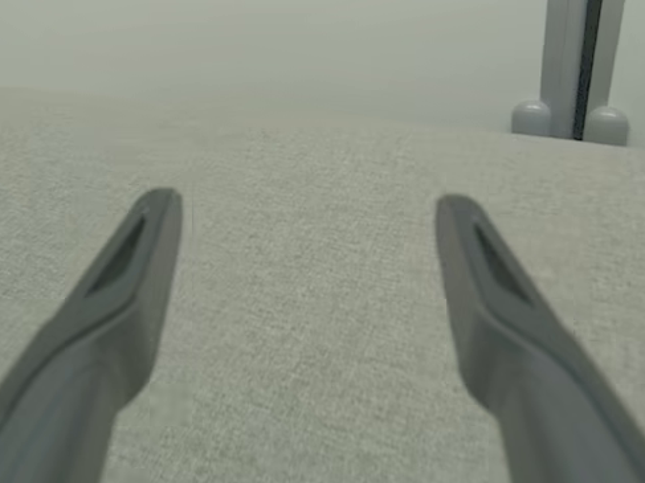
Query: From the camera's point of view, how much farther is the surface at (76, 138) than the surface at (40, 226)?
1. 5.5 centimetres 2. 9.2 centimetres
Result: 2
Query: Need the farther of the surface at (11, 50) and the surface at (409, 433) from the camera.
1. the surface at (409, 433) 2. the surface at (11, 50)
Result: 2
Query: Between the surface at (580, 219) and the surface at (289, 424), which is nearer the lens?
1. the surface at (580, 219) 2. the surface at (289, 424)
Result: 2
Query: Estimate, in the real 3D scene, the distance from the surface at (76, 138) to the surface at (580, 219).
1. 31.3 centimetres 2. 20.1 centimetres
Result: 1
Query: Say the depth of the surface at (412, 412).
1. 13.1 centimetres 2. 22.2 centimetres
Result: 2
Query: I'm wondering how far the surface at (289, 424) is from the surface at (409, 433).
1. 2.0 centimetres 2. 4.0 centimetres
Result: 2
